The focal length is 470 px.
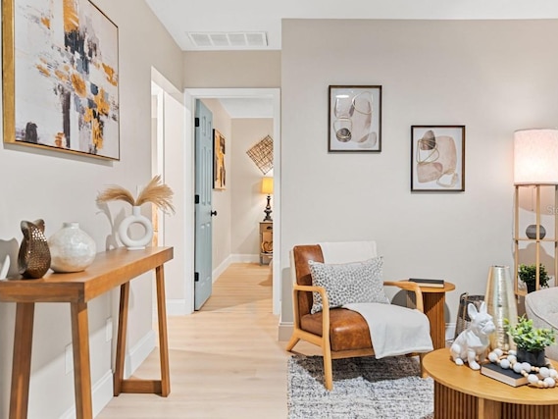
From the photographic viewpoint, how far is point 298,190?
3.69 meters

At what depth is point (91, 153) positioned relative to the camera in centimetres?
238

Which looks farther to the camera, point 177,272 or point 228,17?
point 177,272

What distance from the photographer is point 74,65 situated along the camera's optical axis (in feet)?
7.16

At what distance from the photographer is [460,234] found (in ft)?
12.1

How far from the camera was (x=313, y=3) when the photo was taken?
132 inches

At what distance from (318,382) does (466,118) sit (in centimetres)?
229

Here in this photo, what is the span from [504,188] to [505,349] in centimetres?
187

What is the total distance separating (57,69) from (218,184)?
4.36m

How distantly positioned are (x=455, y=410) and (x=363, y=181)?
200 centimetres

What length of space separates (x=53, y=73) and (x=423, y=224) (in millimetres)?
2783

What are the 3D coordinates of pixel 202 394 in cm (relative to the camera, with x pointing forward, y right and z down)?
(271, -44, 107)

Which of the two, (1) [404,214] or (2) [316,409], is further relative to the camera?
(1) [404,214]

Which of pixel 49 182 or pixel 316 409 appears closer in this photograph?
pixel 49 182

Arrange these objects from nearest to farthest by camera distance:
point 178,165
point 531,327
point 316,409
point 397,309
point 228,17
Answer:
point 531,327
point 316,409
point 397,309
point 228,17
point 178,165

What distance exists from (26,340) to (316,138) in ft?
8.23

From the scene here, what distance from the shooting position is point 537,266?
11.0 ft

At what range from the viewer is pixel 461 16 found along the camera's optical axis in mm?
3554

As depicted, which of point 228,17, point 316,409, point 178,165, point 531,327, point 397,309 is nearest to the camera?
point 531,327

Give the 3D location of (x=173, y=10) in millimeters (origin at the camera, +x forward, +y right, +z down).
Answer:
(3465, -782, -1470)

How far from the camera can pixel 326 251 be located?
3.39 meters

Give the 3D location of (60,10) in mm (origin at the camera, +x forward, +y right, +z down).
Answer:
(2064, -960, -874)

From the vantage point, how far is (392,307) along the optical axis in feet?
9.80
